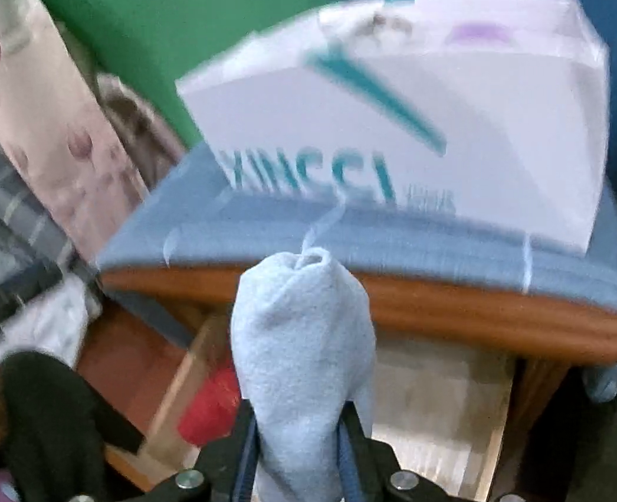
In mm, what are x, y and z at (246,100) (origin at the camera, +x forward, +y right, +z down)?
(237, -41, -106)

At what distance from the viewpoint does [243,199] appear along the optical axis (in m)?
0.326

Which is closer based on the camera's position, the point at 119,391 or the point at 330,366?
the point at 330,366

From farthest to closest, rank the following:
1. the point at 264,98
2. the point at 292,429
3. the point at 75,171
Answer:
the point at 75,171 > the point at 264,98 > the point at 292,429

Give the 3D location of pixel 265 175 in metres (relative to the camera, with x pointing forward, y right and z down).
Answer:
(0.301, -0.035, -0.064)

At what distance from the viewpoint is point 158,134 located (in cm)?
81.8

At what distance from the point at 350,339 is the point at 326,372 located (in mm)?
14

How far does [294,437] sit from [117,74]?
989mm

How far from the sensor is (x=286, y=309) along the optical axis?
0.097m

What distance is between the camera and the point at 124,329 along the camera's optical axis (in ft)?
3.601

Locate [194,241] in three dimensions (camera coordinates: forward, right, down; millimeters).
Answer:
(280, -90, -9)

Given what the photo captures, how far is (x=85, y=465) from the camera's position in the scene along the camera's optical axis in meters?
0.270

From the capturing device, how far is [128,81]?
2.577ft

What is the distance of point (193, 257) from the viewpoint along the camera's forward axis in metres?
0.274

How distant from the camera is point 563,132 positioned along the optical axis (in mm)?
133

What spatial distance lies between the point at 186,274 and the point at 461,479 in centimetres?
32.7

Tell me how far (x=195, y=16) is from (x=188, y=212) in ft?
1.645

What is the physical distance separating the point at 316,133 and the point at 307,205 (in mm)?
67

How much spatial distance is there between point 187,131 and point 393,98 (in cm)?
76.9

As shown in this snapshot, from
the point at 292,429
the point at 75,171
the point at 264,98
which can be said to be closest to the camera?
the point at 292,429

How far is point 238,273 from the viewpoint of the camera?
0.257 m

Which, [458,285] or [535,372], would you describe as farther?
[535,372]

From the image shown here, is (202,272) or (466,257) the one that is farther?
(202,272)
